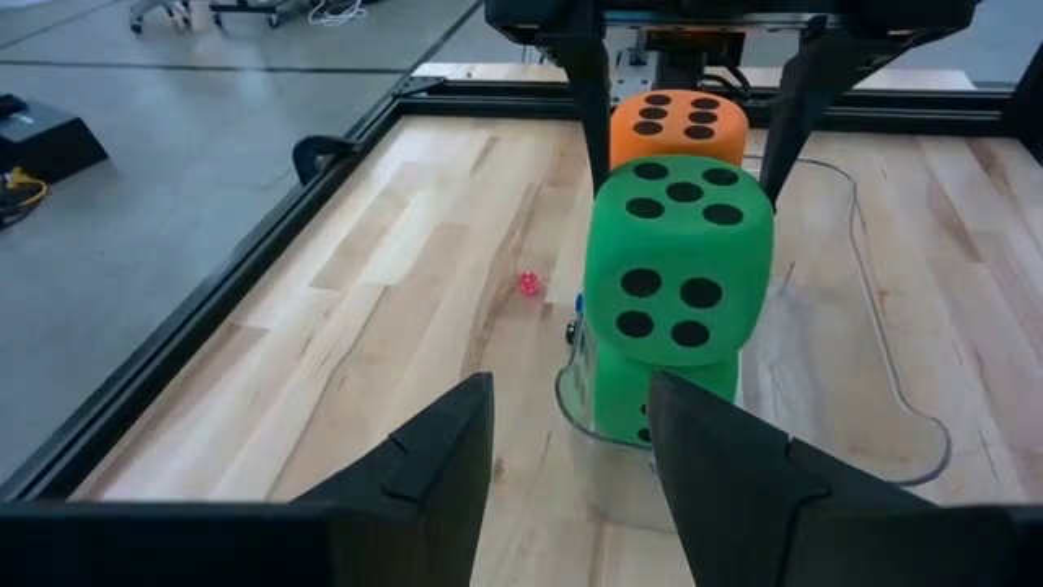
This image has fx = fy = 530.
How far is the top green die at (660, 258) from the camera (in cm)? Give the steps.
Real span ≈ 7.7 cm
Opposite edges: (587, 252), (768, 269)
Apparent span = √((768 - 587)² + (269 - 252)²) = 182 px
Distance = focal length · real span / apparent span = 530 · 7.7 / 182 = 22.4 cm
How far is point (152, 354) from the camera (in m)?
0.410
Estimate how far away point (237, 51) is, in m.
3.913
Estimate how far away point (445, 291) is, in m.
0.463
